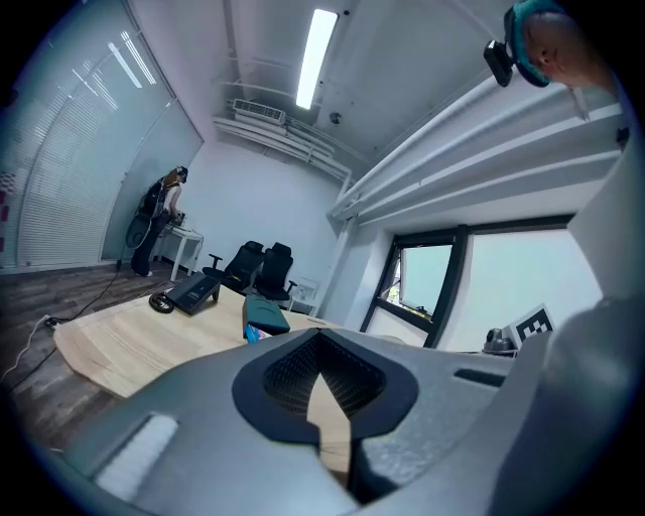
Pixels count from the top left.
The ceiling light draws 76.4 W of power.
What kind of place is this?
It is an indoor office-like room with white walls and a wood-look floor.
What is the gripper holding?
Nothing visible
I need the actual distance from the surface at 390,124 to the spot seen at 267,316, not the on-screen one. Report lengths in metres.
Approximately 2.7 m
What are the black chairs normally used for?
Sitting on
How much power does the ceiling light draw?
The ceiling light draws 76.4 W.
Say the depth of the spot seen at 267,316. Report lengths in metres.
Approximately 0.5 m
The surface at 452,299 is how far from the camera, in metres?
Approximately 1.0 m
